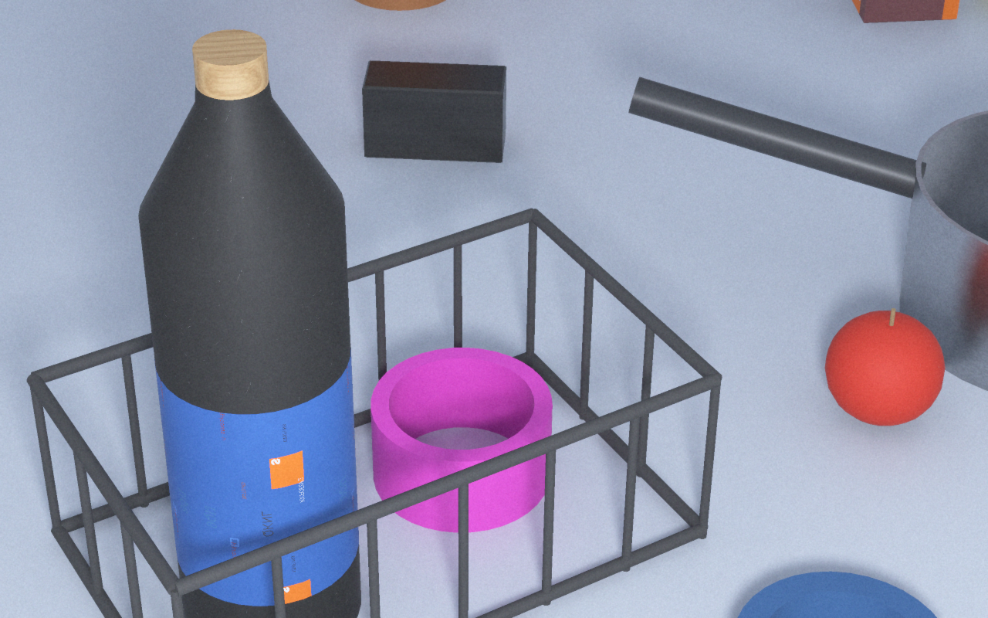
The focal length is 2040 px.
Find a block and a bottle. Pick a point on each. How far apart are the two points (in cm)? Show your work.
Block: at (434, 111), depth ≈ 132.2 cm
Bottle: at (252, 344), depth ≈ 86.4 cm
Difference across the image ≈ 15.6 cm
Depth difference = 132.2 - 86.4 = 45.8 cm
Distance = √(difference across the image² + depth difference²) = √(15.6² + 45.8²) = 48.4 cm
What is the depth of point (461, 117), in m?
1.324
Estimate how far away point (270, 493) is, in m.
0.914
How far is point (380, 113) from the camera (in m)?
1.326
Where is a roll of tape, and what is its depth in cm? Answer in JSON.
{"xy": [457, 403], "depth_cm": 111.3}
